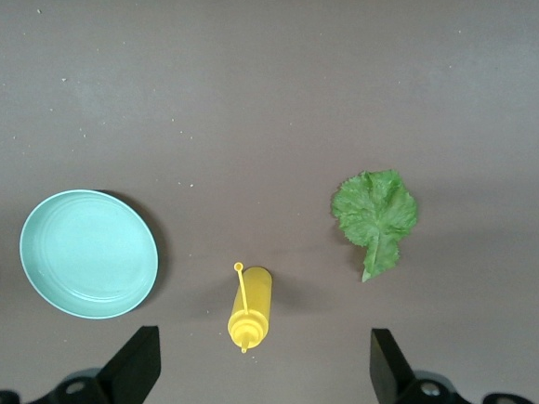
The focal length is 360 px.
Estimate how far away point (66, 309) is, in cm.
53.8
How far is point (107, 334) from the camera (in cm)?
57.6
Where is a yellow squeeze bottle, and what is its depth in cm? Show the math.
Pixel: (249, 318)
Edge pixels: (233, 306), (269, 310)
Size in the image = √((269 - 233)² + (310 - 306)²) = 36 px
Real size ≈ 4.4 cm
Depth = focal length · real size / size in the image = 360 · 4.4 / 36 = 44.0 cm
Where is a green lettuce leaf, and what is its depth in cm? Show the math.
Pixel: (374, 206)
Edge pixels: (359, 174), (397, 260)
Size in the image = √((397 - 359)² + (260 - 174)²) = 94 px
Real size ≈ 14.4 cm
Depth = focal length · real size / size in the image = 360 · 14.4 / 94 = 55.1 cm
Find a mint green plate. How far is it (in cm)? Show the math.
Pixel: (88, 251)
Edge pixels: (20, 254), (157, 254)
Size in the image = 157 - 20 = 137 px
Real size ≈ 19.8 cm
Depth = focal length · real size / size in the image = 360 · 19.8 / 137 = 52.0 cm
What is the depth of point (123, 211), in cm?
52.4
